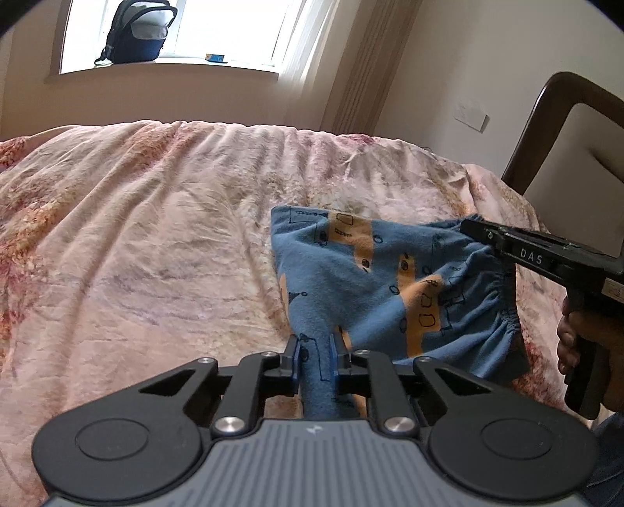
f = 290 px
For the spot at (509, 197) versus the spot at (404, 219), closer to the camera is the spot at (404, 219).
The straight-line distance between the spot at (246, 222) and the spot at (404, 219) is 0.210 meters.
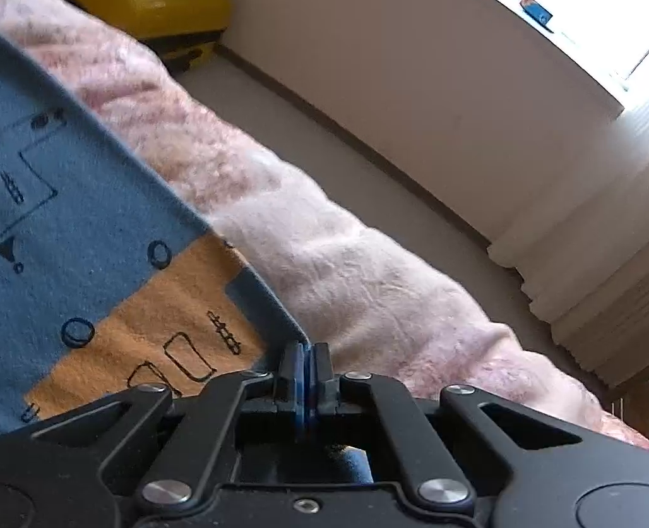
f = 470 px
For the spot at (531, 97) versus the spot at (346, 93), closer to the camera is the spot at (531, 97).
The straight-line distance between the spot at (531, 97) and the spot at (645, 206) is 0.425 meters.
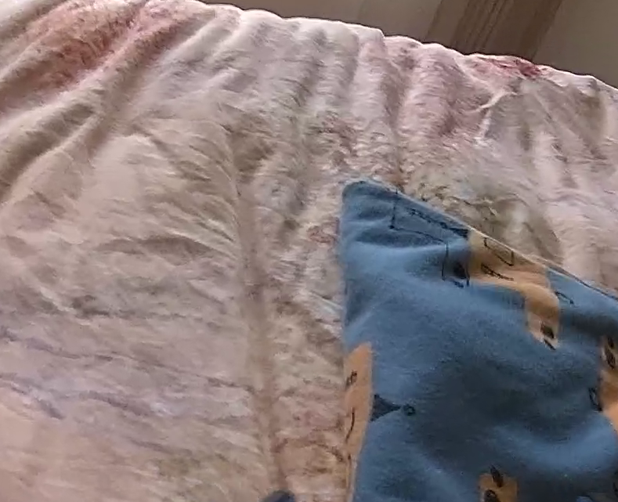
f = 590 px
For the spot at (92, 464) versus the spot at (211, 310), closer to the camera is the spot at (92, 464).
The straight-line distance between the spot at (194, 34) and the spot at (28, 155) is 0.172 meters.
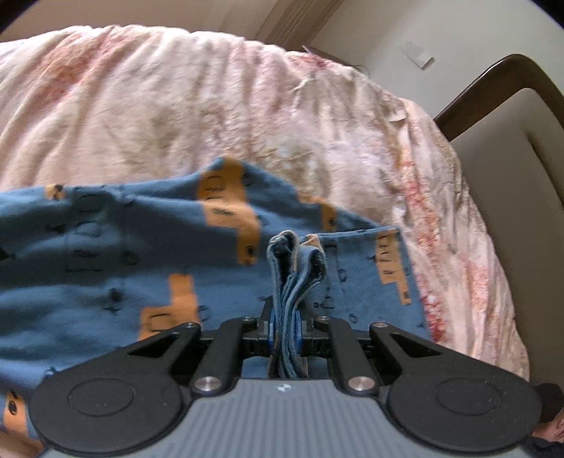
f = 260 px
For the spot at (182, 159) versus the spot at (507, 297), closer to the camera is the spot at (182, 159).
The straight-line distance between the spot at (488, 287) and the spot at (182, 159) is 0.588 meters.
